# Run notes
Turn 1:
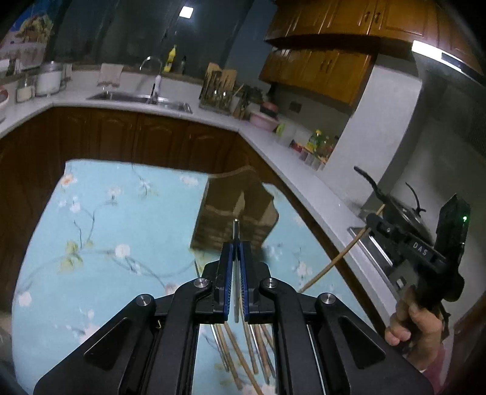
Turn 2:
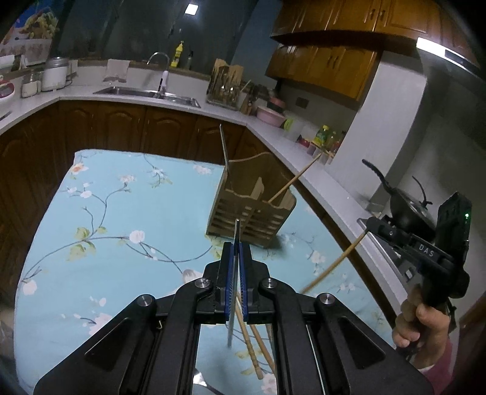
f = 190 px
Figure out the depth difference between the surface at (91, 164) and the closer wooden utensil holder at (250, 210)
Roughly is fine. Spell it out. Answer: Six centimetres.
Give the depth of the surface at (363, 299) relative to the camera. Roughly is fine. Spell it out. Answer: Thirty-six centimetres.
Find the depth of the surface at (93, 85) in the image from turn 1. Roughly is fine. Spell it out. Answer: One hundred nine centimetres.
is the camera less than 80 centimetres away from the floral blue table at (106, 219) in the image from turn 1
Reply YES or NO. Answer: YES.
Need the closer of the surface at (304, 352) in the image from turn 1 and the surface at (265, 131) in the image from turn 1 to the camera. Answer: The surface at (304, 352) in the image from turn 1.
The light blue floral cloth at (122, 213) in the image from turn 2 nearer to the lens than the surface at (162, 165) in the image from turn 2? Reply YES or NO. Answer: YES.
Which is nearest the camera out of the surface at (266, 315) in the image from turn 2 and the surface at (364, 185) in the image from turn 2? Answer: The surface at (266, 315) in the image from turn 2.
